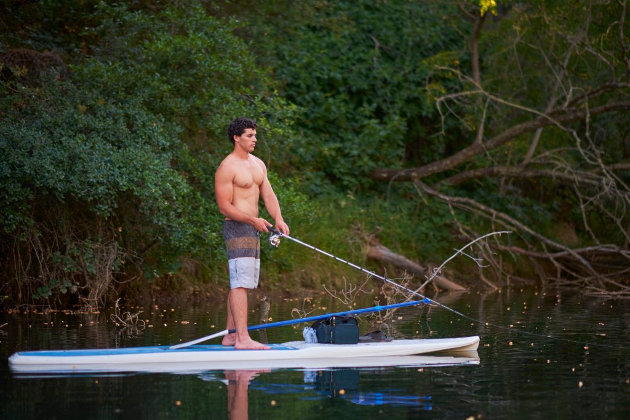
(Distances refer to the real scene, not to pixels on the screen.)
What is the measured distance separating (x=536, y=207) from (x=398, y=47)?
5.75 m

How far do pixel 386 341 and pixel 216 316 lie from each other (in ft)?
23.9

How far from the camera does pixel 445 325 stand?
21.2m

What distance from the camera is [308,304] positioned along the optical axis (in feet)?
93.2

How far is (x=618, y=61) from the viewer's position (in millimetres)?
33500

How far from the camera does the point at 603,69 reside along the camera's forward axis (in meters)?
35.6

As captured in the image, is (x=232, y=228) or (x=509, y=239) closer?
(x=232, y=228)

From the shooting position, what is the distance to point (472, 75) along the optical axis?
43.7 meters

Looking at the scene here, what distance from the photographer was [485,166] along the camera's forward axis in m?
41.4

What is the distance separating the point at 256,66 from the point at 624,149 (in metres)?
8.68

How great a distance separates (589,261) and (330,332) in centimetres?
2072

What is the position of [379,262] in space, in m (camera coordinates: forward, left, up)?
(36.97, -1.31, -1.05)

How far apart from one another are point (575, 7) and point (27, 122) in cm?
1344

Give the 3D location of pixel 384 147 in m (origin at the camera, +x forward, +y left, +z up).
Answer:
(41.34, -1.57, 1.41)

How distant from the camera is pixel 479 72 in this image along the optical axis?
4097 centimetres

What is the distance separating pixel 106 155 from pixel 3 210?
164 cm

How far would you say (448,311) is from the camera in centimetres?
2523

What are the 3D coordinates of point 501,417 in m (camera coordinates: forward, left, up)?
(10.55, -1.07, -1.20)

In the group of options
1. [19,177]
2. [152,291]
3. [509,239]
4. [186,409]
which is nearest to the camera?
[186,409]

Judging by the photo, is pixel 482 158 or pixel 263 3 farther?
pixel 482 158

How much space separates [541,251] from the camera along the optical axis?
39781mm

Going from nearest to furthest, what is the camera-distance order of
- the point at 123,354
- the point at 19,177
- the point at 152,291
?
the point at 123,354 → the point at 19,177 → the point at 152,291

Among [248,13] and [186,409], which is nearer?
[186,409]
